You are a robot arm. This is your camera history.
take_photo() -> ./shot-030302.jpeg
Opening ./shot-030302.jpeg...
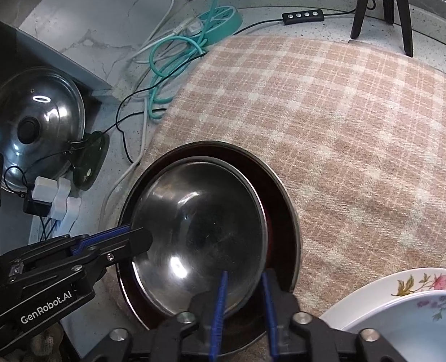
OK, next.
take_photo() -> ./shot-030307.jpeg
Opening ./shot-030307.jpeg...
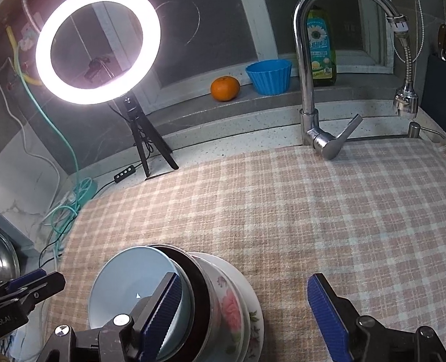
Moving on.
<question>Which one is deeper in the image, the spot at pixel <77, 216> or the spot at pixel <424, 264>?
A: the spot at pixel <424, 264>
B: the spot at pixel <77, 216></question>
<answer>B</answer>
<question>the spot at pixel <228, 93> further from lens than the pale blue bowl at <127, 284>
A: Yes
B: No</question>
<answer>A</answer>
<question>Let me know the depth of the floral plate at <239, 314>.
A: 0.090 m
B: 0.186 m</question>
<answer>B</answer>
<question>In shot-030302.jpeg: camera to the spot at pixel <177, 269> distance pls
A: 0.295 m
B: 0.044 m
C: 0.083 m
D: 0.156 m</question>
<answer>D</answer>
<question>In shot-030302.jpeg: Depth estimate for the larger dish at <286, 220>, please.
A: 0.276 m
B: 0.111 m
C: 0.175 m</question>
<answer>B</answer>
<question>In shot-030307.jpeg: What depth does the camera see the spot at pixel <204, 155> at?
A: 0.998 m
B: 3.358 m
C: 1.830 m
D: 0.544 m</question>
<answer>D</answer>
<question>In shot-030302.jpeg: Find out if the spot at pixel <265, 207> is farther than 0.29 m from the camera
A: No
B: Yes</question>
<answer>A</answer>
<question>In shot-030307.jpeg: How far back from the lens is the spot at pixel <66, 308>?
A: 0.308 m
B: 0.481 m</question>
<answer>A</answer>
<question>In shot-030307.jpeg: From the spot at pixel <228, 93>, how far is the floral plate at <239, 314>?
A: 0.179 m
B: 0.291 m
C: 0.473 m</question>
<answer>C</answer>
